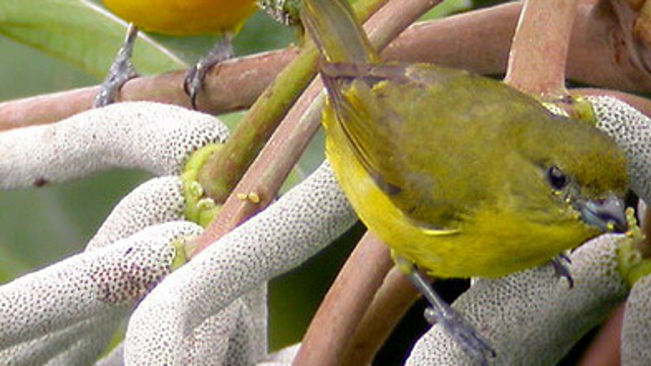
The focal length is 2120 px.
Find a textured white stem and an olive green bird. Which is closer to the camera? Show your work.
Textured white stem: pixel (534, 310), depth ~ 44.8 cm
Olive green bird: pixel (458, 164), depth ~ 52.0 cm
Depths: 44.8 < 52.0
Closer: textured white stem
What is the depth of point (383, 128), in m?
0.546
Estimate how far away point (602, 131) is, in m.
0.454
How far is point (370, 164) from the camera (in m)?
0.542
